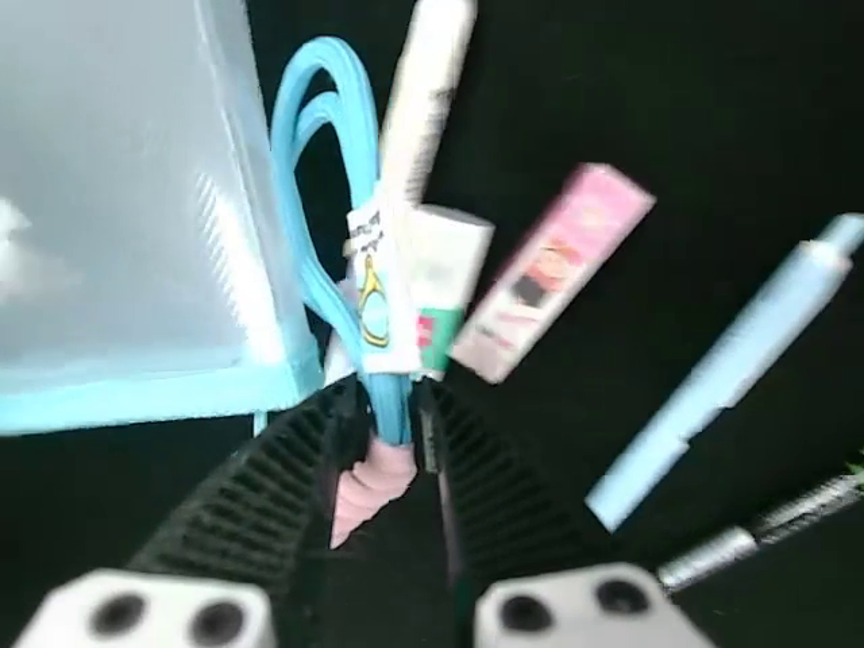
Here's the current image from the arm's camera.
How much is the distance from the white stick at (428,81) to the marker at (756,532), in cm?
16.5 centimetres
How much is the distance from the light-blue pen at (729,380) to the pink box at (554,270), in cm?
6.5 centimetres
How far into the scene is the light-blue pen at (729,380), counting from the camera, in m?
0.174 metres
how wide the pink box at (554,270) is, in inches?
0.7 inches
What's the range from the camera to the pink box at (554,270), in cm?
15.4 centimetres
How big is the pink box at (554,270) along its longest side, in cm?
6.2 centimetres
